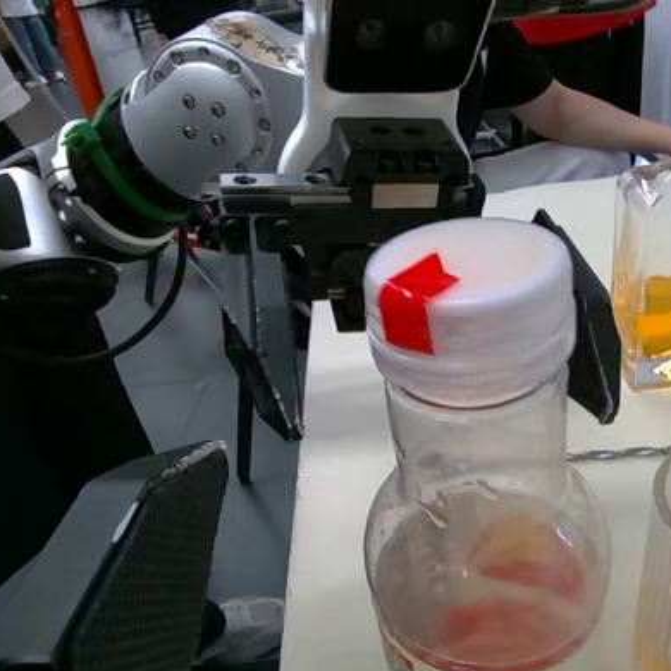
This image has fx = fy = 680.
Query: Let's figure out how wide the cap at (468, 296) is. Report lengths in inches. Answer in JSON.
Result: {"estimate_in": 1.4}
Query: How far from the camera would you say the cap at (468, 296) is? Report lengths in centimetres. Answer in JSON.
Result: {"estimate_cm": 10.4}
